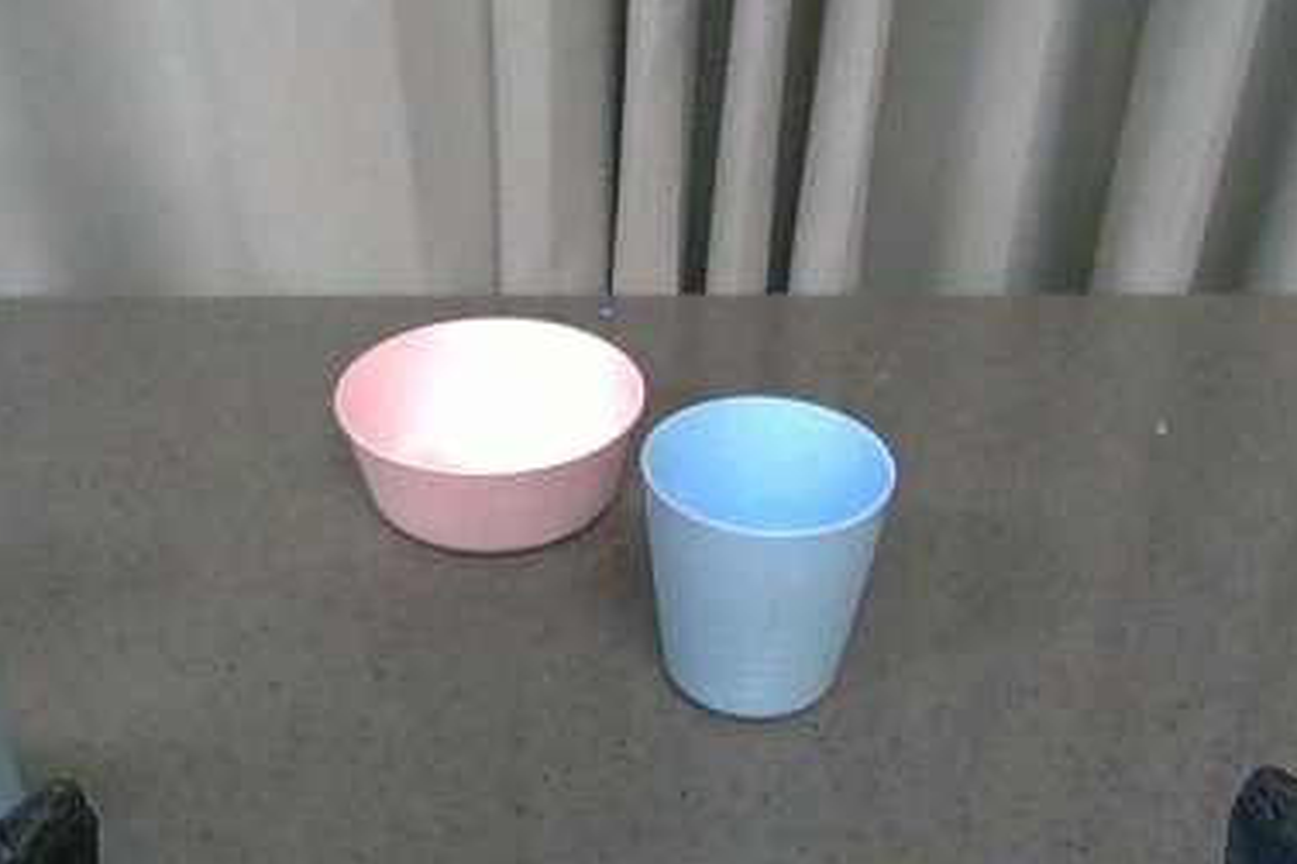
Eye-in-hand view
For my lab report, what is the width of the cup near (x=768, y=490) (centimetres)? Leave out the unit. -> 6
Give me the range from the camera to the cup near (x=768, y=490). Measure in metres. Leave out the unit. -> 0.46
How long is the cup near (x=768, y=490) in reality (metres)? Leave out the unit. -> 0.10
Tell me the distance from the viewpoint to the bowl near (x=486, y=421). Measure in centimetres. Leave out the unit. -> 59
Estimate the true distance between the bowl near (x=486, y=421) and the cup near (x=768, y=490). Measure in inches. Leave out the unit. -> 7
